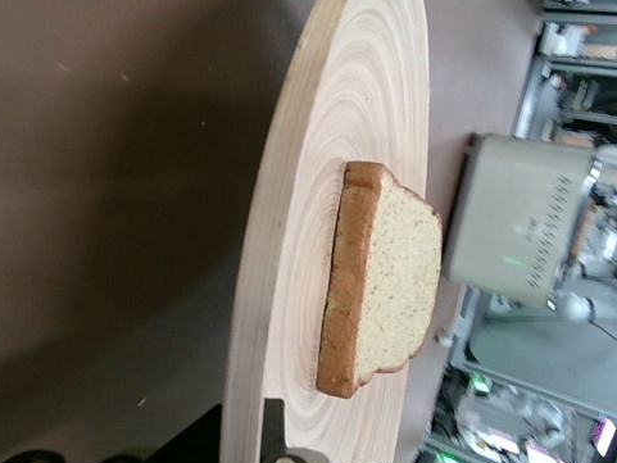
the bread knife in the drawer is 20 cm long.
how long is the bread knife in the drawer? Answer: 20 cm
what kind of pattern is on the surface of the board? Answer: it has curved wood grain lines running in rings across it.
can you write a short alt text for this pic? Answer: a slice of bread on a light wooden board, with a pale boxy appliance and a cluttered room behind it.
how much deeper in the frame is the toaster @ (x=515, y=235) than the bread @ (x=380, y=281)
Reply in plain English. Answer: The gap is 53.7 centimeters.
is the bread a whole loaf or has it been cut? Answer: it's been cut, it's just one thick slice.
